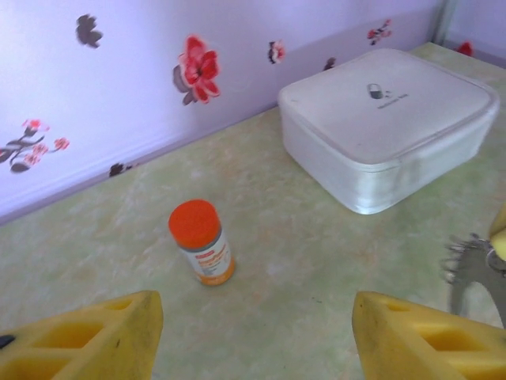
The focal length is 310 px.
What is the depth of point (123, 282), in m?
0.405
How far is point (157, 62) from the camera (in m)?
0.498
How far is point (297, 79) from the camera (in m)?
0.651
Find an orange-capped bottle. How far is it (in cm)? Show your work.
Pixel: (195, 229)
Edge pixels: (182, 253), (223, 232)
Apparent size = √((223 - 182)² + (253 - 232)²) = 46 px
Physical size ≈ 4.7 cm
Depth = focal length × physical size / apparent size = 310 × 4.7 / 46 = 31.7 cm
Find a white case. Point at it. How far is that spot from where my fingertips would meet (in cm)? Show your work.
Where the fingertips would meet: pixel (256, 287), depth ≈ 9.5 cm
White case: pixel (376, 126), depth ≈ 40.8 cm
Ahead = object depth - fingertip depth = 40.8 - 9.5 = 31.3 cm
Right of the fingertips ≈ 16.2 cm
Down from the fingertips ≈ -11.3 cm
Total distance = √(ahead² + right² + down²) = √(31.3² + 16.2² + (-11.3)²) = 37.0 cm
